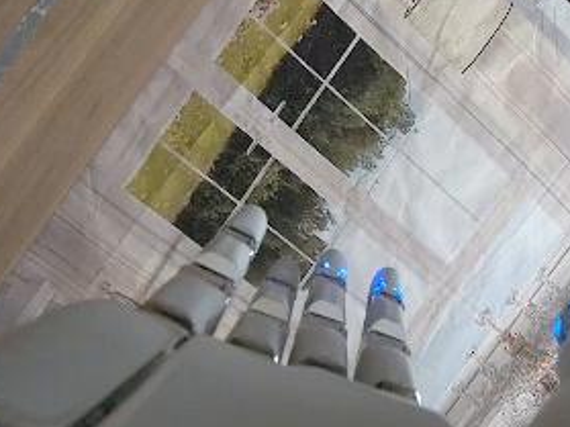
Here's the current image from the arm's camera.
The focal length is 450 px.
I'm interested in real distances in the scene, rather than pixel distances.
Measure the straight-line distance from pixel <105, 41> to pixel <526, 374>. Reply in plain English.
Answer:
68.2 cm
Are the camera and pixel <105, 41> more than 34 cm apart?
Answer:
Yes
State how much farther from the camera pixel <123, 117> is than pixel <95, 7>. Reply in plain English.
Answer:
by 20.5 cm
